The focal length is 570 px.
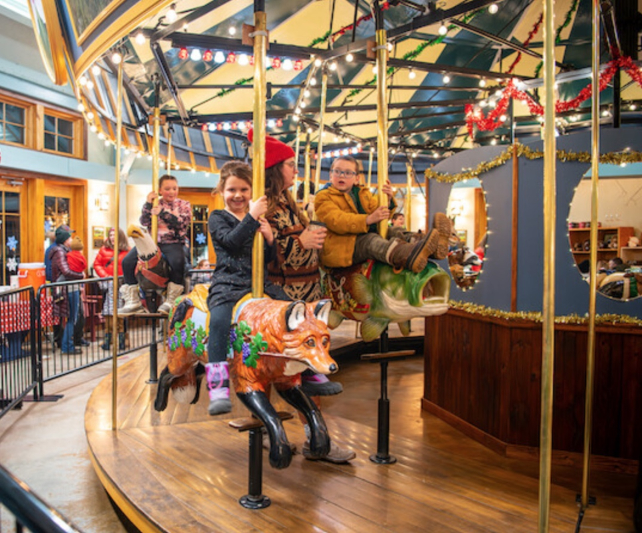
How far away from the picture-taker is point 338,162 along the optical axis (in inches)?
119

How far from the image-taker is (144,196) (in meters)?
12.3

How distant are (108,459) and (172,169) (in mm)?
9210

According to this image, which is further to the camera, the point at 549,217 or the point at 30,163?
the point at 30,163

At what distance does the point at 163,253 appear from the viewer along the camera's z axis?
4.36m

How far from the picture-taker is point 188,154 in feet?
30.9

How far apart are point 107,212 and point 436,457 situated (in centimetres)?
953

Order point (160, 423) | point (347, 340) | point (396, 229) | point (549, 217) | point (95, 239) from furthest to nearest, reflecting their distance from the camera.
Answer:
point (95, 239) > point (347, 340) > point (160, 423) > point (396, 229) > point (549, 217)

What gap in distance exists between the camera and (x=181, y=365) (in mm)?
2830

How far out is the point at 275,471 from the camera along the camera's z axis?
9.75ft

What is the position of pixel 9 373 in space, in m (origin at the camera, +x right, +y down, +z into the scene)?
(-3.16, 1.09, 5.77)

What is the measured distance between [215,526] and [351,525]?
56cm

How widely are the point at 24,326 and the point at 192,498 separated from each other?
365 cm

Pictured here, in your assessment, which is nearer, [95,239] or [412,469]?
[412,469]

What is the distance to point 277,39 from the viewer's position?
7293 mm

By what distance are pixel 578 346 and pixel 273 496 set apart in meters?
2.30

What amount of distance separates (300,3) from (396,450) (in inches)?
197

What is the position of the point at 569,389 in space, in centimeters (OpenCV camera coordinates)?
(167, 83, 383)

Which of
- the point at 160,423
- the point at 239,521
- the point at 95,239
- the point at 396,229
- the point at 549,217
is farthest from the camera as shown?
the point at 95,239

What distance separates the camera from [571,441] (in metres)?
3.86

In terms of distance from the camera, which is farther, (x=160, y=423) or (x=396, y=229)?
(x=160, y=423)

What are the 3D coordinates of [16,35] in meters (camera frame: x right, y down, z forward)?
(-4.64, -3.52, 8.67)

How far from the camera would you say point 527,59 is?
9.68 meters
